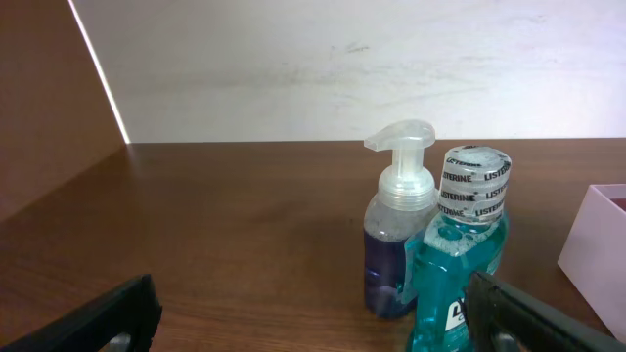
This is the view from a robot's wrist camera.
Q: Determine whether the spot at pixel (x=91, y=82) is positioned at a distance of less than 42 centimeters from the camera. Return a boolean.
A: false
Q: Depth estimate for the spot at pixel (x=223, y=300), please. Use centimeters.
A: Estimated at 31.4 centimeters.
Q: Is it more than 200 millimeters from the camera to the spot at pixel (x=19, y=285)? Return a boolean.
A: true
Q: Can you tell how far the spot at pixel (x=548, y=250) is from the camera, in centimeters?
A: 33.4 centimeters.
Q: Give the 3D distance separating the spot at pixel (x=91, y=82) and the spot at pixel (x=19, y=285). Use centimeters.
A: roughly 44.4 centimeters
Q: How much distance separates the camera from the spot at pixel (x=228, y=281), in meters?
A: 0.336 meters from the camera.
